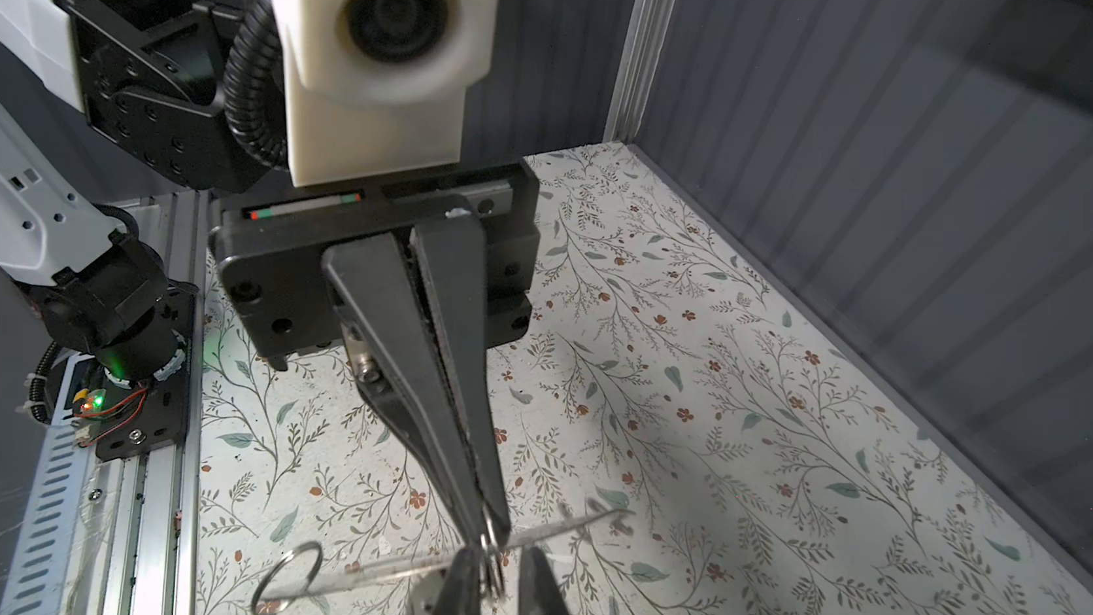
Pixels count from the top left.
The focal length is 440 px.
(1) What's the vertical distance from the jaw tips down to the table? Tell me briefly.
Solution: The drop is 11.8 inches.
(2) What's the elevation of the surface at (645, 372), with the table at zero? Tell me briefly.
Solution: It's 0.0 inches up.
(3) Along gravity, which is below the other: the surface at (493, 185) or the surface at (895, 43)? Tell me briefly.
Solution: The surface at (895, 43) is lower.
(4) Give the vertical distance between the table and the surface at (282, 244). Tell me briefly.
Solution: It's 12.7 inches up.
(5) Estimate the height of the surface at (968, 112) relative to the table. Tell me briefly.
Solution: It's 9.4 inches up.
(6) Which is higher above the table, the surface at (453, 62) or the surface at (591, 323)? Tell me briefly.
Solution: The surface at (453, 62) is higher.
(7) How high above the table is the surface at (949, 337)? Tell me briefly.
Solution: It's 2.6 inches up.
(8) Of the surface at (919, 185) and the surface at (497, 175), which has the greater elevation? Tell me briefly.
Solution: It's the surface at (497, 175).
